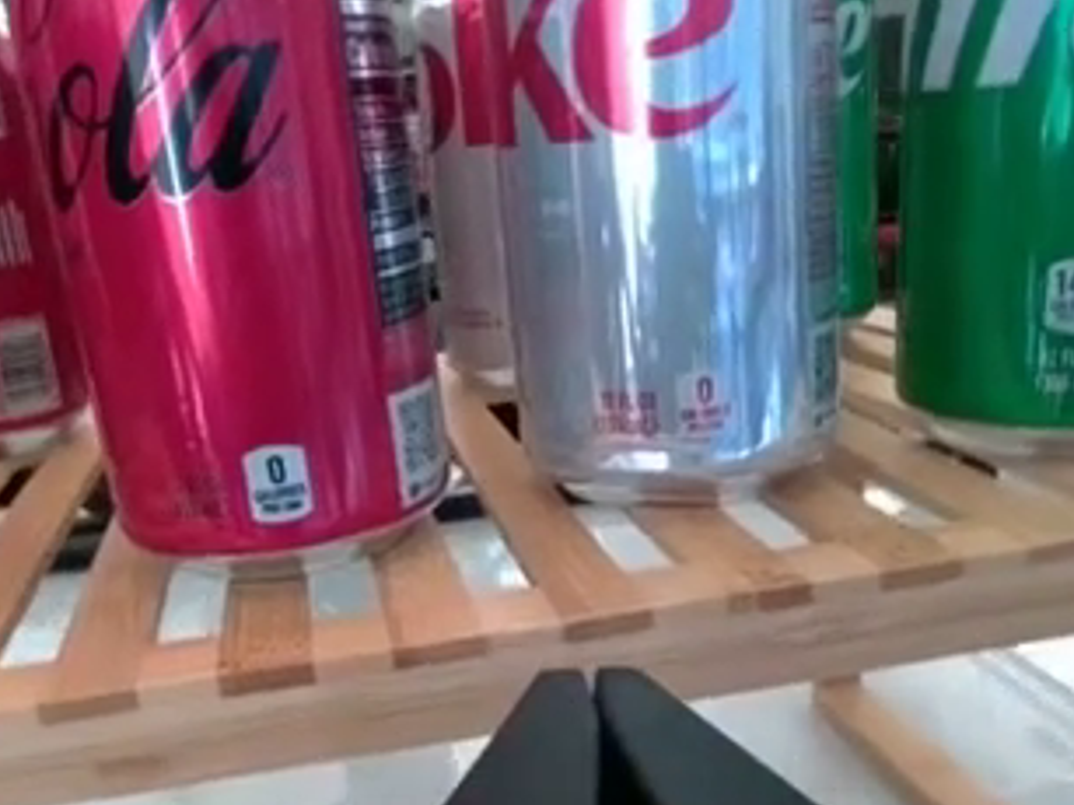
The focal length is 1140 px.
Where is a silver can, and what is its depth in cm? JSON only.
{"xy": [662, 22], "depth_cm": 18.8}
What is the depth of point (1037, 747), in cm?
43.3
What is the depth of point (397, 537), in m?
0.216
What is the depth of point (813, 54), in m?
0.199
